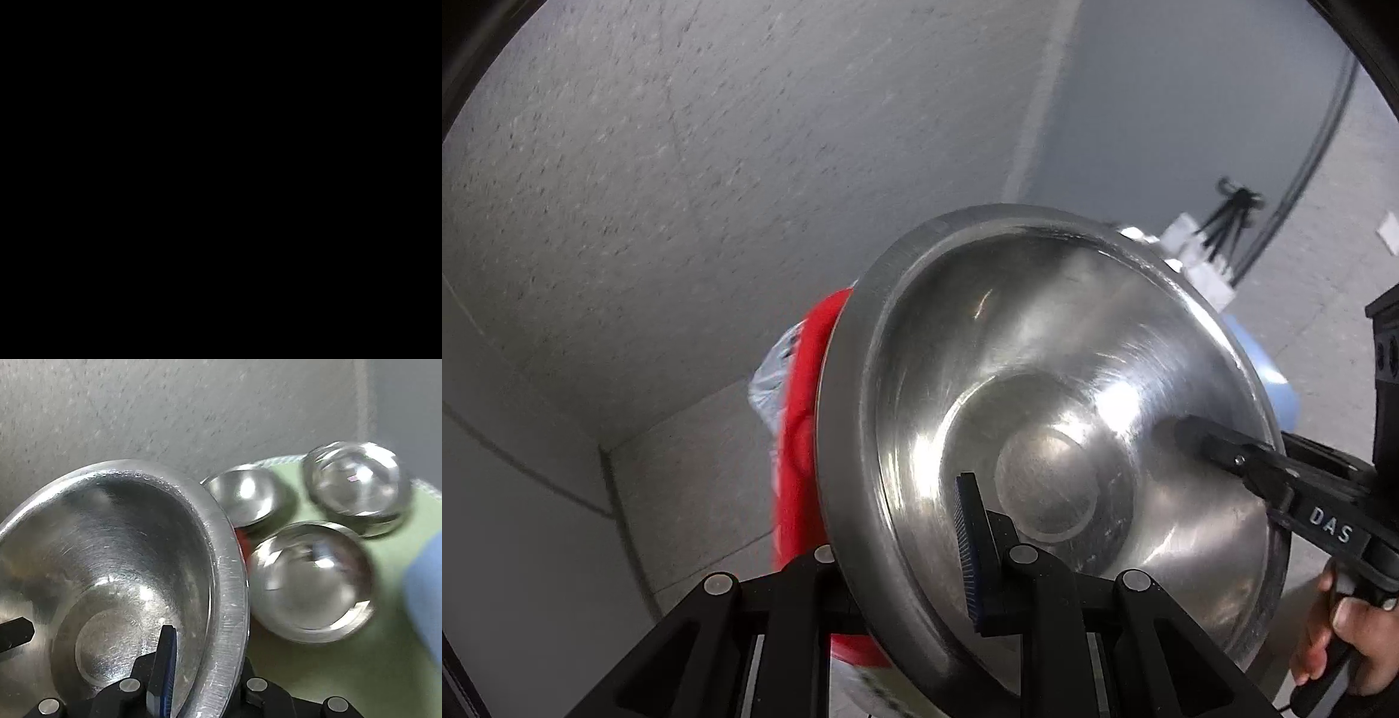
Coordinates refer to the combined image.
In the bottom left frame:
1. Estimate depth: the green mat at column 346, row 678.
That's 19.7 centimeters.
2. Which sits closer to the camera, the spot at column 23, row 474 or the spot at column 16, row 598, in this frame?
The spot at column 16, row 598 is nearer.
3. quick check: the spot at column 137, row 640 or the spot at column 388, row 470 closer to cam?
The spot at column 137, row 640 is closest.
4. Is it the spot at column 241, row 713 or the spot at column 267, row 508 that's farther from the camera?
The spot at column 267, row 508 is further.
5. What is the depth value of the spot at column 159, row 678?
It's roughly 7.5 centimeters from the lens.
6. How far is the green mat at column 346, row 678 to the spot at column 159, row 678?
Estimated: 20.0 centimeters.
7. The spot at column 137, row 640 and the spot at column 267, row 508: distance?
I'd say 24.3 centimeters.
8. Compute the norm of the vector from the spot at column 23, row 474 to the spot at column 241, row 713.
I get 116.8 centimeters.
